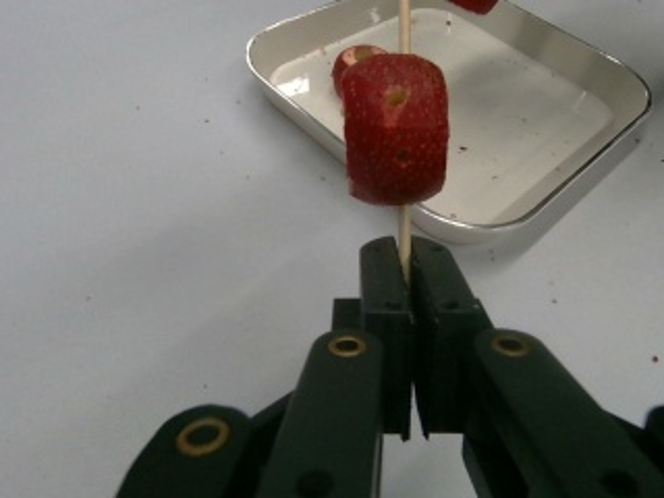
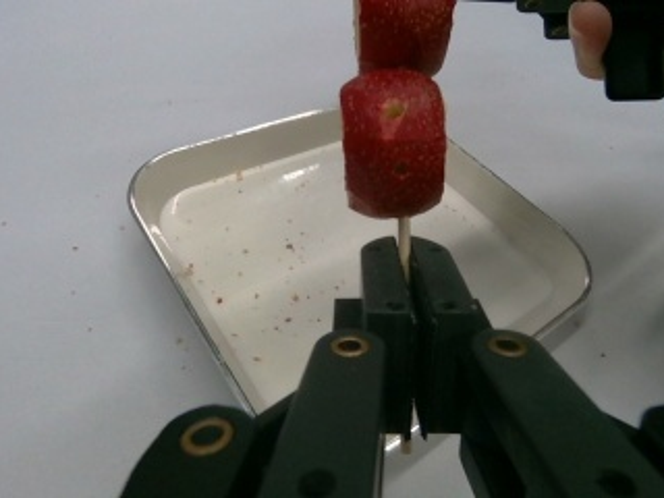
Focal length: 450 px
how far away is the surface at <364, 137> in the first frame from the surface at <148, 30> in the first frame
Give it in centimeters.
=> Approx. 21.9 cm.
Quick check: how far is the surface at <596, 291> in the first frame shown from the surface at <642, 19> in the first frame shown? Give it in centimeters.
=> Approx. 22.8 cm.
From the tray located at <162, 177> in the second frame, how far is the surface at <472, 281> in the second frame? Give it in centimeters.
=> Approx. 13.9 cm.
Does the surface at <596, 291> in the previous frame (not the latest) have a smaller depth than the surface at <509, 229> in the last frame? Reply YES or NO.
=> YES.
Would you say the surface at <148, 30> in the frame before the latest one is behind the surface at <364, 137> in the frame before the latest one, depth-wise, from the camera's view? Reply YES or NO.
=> YES.
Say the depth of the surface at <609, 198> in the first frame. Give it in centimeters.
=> Approx. 18.8 cm.
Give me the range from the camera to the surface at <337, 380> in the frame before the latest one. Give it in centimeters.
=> Approx. 6.2 cm.
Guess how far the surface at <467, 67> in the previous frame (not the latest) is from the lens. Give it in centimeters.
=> Approx. 23.3 cm.
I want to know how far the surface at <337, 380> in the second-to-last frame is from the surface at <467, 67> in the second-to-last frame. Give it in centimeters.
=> Approx. 21.7 cm.
